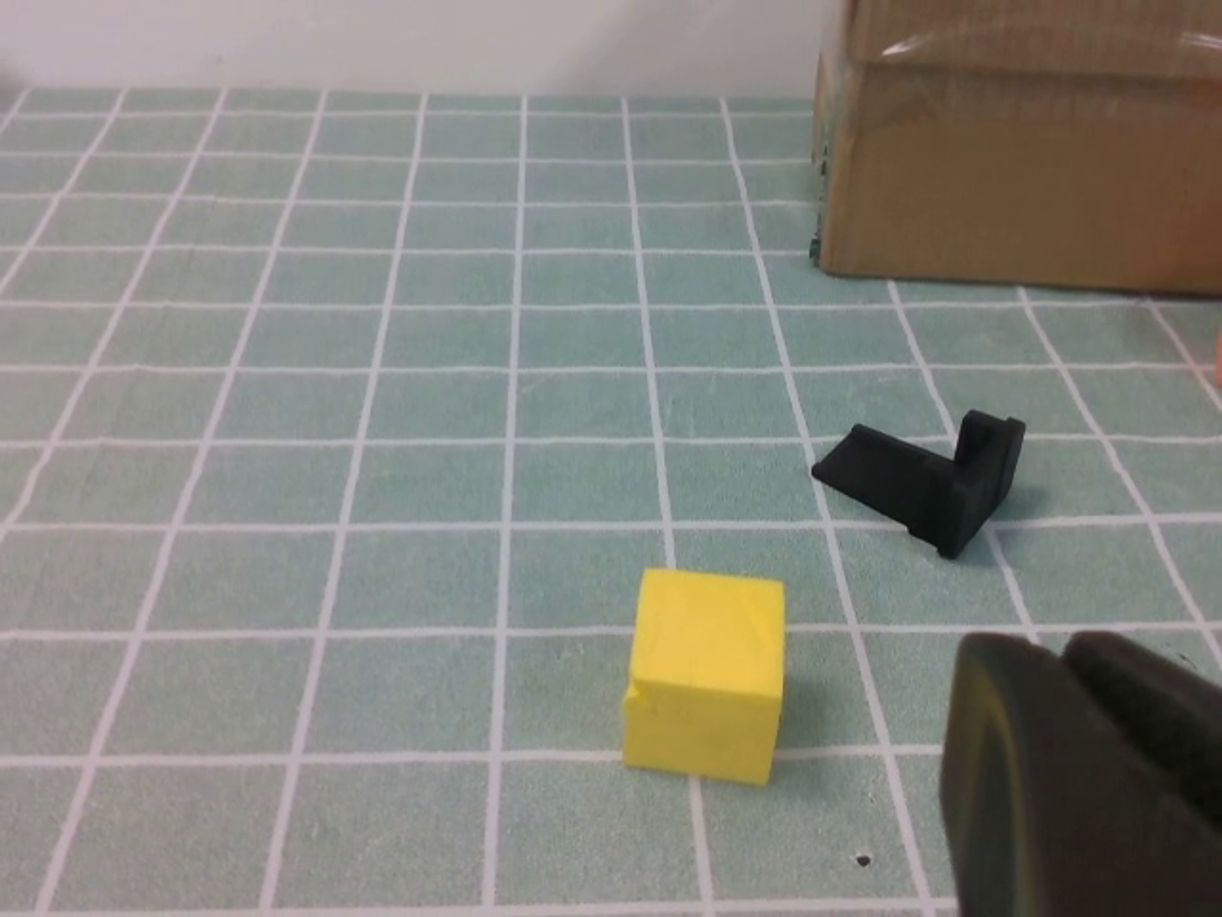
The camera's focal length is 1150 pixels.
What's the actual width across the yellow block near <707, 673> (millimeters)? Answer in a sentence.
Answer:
The estimated width of the yellow block near <707, 673> is 34 millimeters.
